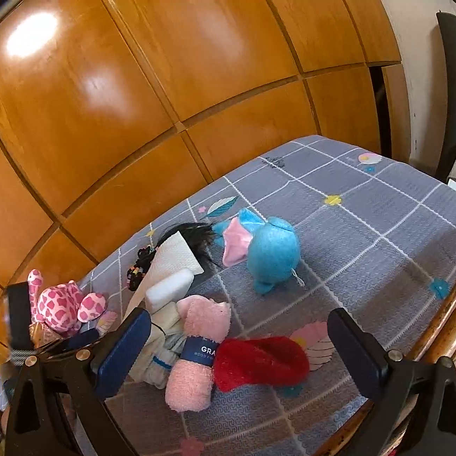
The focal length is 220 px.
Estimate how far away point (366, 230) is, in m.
0.258
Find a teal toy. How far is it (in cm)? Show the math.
Location: (273, 255)
Edges: (263, 224), (282, 281)
Size in the image = √((282 - 263)² + (281 - 224)²) = 60 px
Physical size ≈ 6.7 cm
Distance = focal length · physical size / size in the image = 220 · 6.7 / 60 = 24.6 cm
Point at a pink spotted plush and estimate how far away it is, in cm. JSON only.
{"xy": [62, 307], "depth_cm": 29.4}
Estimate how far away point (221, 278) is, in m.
0.306
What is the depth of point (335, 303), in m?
0.213
